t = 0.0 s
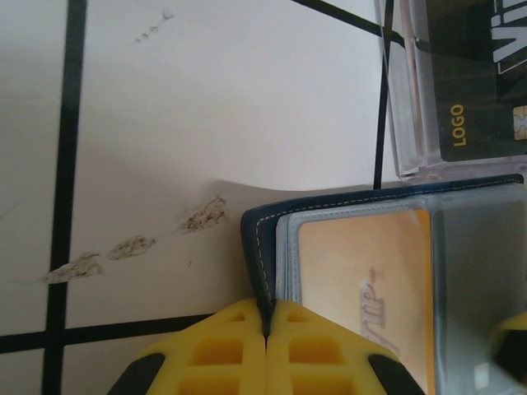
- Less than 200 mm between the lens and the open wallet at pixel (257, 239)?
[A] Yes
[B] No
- A
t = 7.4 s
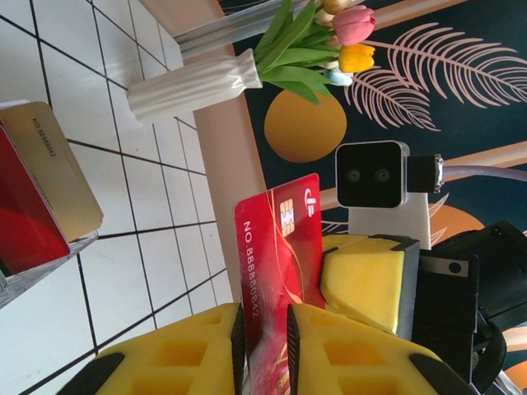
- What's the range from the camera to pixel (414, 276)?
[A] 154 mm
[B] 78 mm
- A
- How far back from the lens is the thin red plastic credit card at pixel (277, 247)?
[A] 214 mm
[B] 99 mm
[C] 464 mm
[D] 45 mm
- B
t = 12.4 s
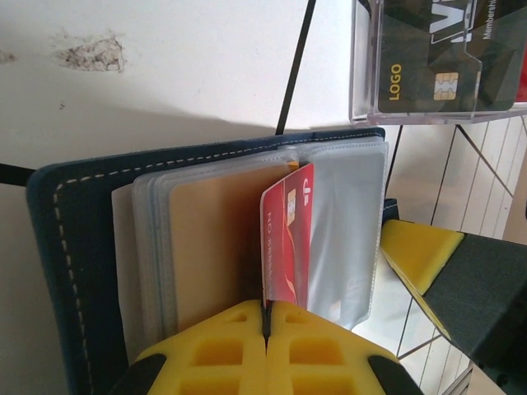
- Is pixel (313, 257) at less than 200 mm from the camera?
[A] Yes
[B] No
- A
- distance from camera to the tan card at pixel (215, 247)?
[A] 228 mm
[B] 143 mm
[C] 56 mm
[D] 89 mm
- D
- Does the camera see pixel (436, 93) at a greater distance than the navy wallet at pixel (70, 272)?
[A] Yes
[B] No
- A
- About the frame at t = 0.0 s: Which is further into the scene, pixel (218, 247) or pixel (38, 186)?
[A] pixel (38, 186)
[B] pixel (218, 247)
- B
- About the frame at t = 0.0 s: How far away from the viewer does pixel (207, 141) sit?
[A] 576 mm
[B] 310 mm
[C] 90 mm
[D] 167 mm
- C
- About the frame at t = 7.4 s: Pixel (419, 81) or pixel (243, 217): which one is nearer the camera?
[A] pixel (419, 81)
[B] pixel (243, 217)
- B
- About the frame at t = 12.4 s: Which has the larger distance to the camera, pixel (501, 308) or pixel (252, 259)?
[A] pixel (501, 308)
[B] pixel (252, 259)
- A
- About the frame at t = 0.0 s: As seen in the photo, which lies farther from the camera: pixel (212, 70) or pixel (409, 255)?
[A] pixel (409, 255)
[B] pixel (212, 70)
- A
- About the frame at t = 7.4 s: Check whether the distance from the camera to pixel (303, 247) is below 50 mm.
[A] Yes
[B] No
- B
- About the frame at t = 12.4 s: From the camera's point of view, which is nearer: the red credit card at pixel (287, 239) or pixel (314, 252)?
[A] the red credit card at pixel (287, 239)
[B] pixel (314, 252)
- A
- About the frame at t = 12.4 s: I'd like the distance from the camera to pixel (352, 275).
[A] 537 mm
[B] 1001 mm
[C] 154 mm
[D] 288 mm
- C
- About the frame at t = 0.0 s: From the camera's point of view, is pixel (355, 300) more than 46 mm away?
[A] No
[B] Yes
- B
